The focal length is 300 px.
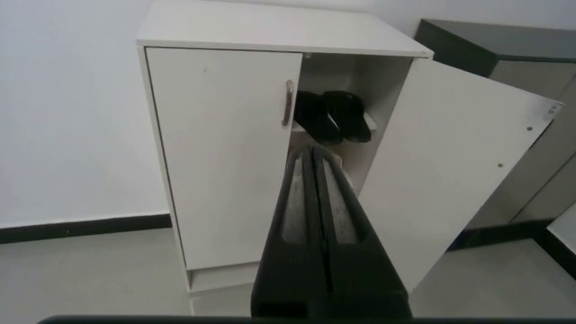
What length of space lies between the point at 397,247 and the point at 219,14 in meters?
0.637

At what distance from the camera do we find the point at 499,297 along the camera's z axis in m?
0.972

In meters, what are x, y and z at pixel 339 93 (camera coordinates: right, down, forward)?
(0.125, -0.171, 0.700)

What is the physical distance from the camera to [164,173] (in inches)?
20.13

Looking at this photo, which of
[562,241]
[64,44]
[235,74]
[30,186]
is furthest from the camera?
[562,241]

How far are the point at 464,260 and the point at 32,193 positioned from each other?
4.506 feet

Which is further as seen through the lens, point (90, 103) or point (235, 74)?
point (90, 103)

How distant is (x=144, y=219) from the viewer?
3.072 feet

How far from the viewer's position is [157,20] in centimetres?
43.8

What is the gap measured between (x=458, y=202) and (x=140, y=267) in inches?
33.72

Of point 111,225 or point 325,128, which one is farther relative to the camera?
point 111,225

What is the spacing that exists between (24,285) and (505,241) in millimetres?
1605

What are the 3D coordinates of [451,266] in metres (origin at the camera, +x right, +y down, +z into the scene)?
(0.573, 0.352, 1.027)

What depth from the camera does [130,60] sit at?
0.630 meters

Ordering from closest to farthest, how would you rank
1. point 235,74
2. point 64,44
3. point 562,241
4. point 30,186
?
point 235,74 < point 64,44 < point 30,186 < point 562,241

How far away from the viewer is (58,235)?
899mm

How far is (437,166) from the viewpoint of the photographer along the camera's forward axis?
22.44 inches

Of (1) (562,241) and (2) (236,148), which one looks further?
(1) (562,241)

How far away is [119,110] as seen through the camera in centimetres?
69.5

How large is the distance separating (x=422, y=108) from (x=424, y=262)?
369 mm

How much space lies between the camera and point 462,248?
109.7cm

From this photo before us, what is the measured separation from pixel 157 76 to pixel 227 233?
39.4 cm

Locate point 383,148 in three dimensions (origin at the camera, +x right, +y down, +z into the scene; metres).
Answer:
(0.204, -0.036, 0.625)
